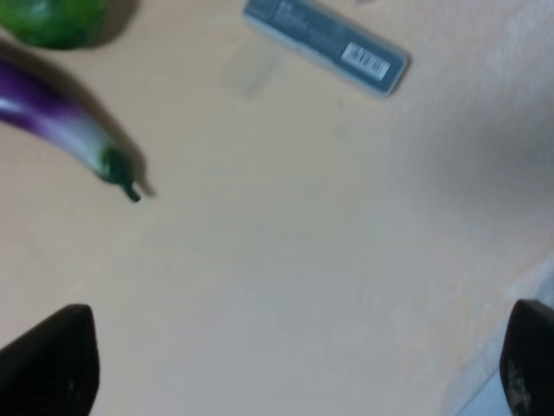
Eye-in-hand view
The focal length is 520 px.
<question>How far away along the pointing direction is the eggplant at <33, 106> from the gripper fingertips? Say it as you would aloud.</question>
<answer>Two hundred seventy millimetres.</answer>
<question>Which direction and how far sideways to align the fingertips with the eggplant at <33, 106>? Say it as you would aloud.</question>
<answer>Left: one hundred seventy-six millimetres.</answer>
